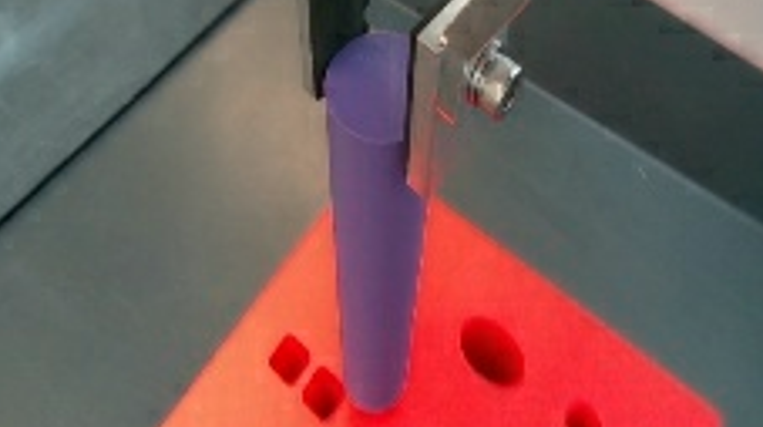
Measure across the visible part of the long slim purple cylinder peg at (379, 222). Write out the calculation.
Actual size ~ 2.7 cm
Edge pixels: (333, 226), (420, 219)
Size in pixels = sqrt((420 - 333)**2 + (226 - 219)**2) = 87 px
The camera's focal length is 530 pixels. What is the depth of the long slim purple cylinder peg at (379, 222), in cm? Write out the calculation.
Depth = focal length * actual size / size in pixels = 530 * 2.7 / 87 = 16.4 cm
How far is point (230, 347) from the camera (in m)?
0.292
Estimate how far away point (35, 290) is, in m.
0.371
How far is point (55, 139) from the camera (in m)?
0.417
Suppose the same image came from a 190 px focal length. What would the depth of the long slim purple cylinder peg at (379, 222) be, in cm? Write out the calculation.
Depth = focal length * actual size / size in pixels = 190 * 2.7 / 87 = 5.9 cm
